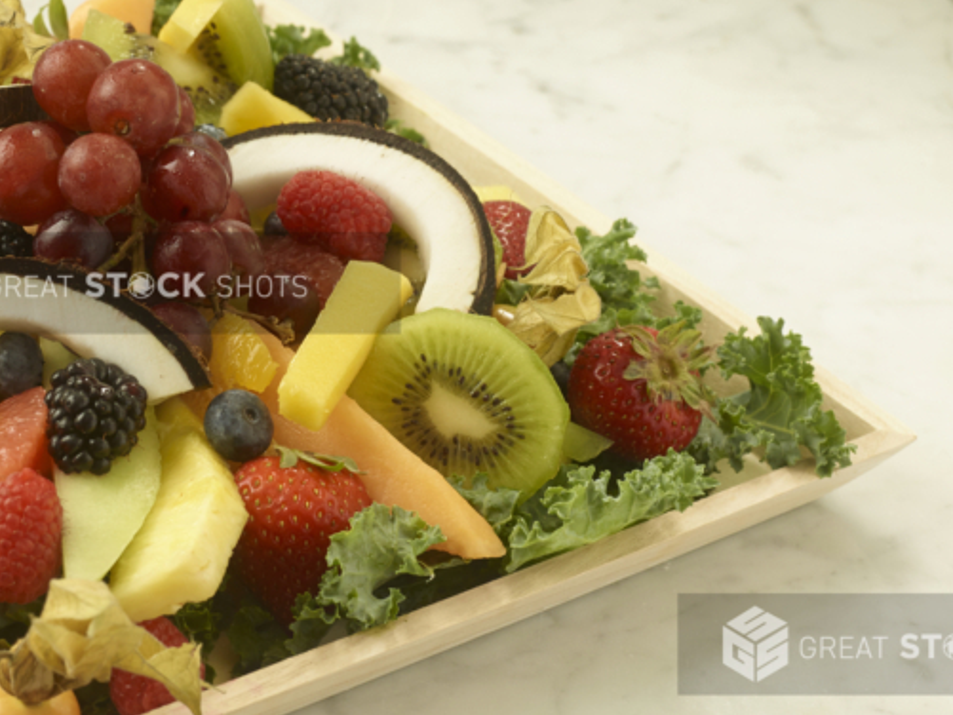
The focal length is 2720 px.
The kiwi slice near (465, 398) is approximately 2 inches in width.
